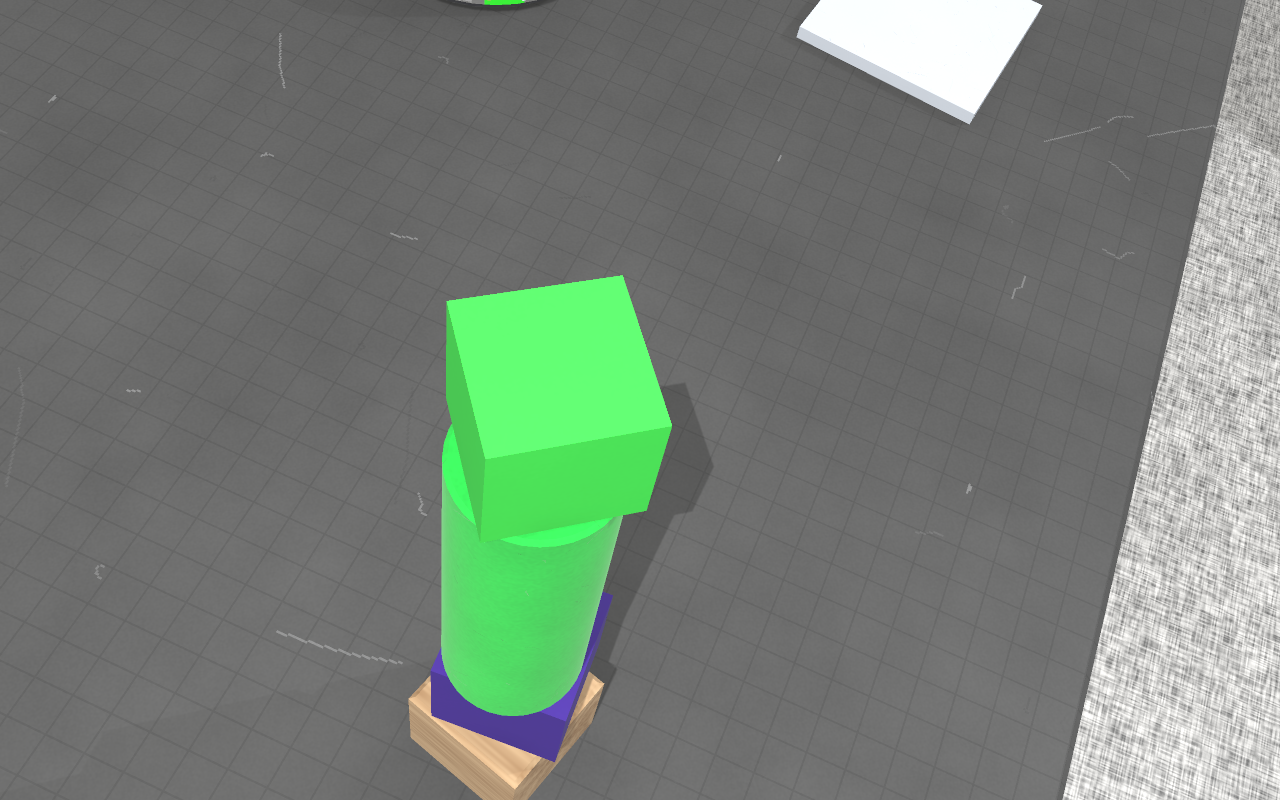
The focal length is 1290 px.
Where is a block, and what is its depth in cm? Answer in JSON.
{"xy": [553, 406], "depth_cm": 17.1}
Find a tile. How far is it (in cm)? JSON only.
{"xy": [925, 44], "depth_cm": 45.6}
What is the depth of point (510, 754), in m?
0.281
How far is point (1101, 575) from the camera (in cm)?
35.9
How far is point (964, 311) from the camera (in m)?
0.401
